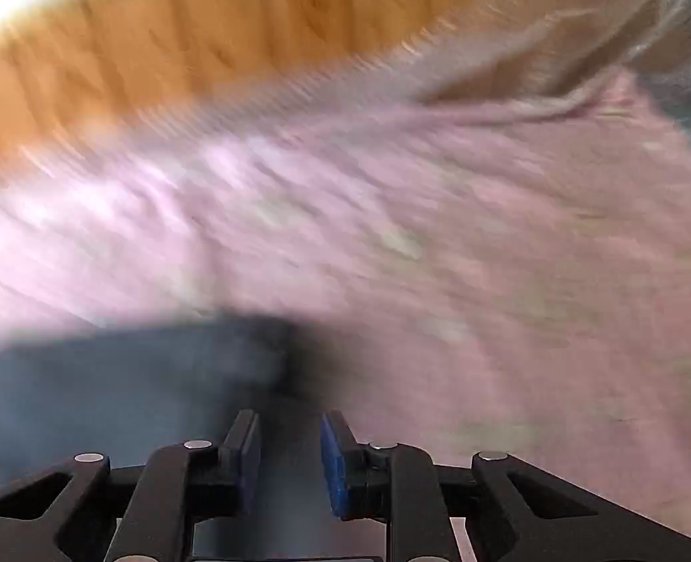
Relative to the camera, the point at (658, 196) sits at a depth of 15 in.
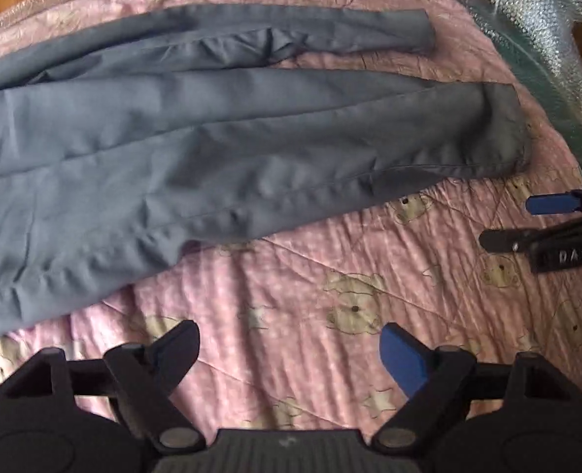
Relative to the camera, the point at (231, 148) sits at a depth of 12 in.
